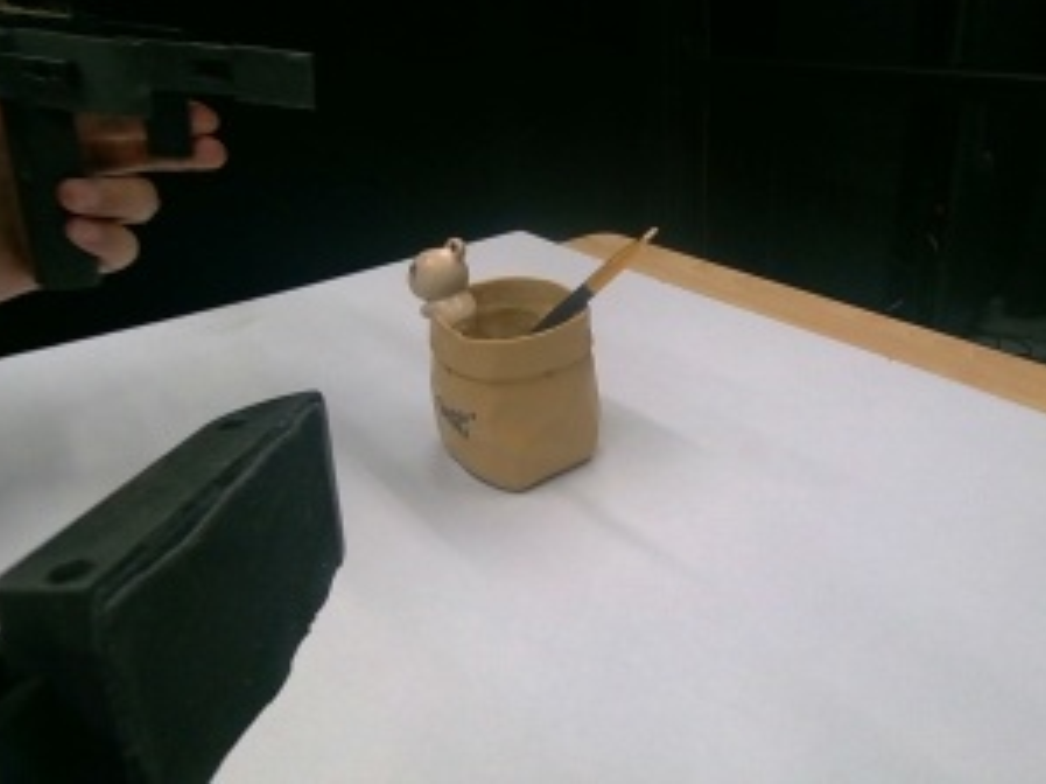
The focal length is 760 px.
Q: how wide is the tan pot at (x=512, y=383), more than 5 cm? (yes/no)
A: Yes.
